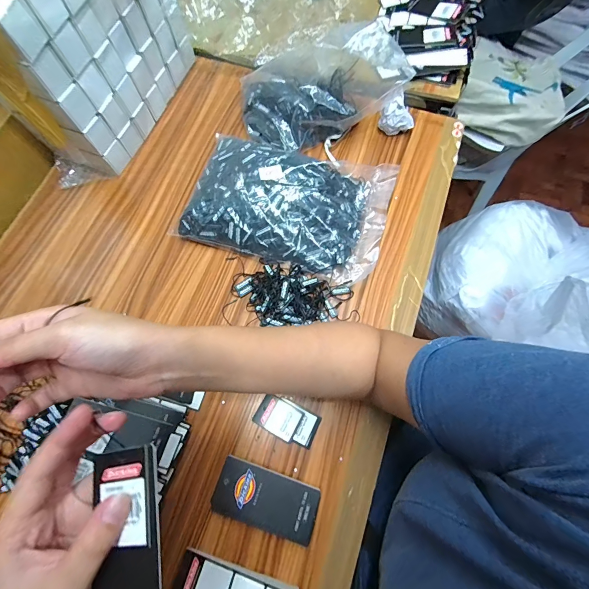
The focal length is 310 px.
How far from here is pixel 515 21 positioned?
36.22 inches

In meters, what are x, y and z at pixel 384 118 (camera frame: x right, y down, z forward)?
(0.142, -0.276, 0.486)

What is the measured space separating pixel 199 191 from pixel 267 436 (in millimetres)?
332

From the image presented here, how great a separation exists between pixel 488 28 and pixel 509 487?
1.320m

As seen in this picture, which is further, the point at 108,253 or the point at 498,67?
the point at 498,67

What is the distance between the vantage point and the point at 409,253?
442mm

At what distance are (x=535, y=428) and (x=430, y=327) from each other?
3.108 ft

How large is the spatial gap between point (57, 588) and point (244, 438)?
22.5 centimetres

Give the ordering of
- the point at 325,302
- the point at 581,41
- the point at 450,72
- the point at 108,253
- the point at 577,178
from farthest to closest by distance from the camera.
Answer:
the point at 577,178, the point at 581,41, the point at 450,72, the point at 108,253, the point at 325,302

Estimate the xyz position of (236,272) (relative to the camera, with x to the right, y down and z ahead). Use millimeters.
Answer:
(-82, -31, 436)

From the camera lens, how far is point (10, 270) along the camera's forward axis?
17.51 inches

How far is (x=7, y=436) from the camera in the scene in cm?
37.5

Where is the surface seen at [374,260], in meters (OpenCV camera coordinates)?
(0.110, -0.046, 0.422)

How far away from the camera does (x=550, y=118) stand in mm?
767

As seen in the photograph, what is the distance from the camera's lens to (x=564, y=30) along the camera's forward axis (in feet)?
3.592

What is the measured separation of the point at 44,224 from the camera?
46.7 centimetres

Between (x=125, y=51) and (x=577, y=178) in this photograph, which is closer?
(x=125, y=51)

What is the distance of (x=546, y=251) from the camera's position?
2.793ft

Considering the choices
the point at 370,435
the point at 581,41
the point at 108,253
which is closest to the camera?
the point at 370,435

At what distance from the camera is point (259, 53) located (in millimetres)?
546

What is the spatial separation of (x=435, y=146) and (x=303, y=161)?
0.755 feet

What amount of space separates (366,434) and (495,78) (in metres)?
1.010
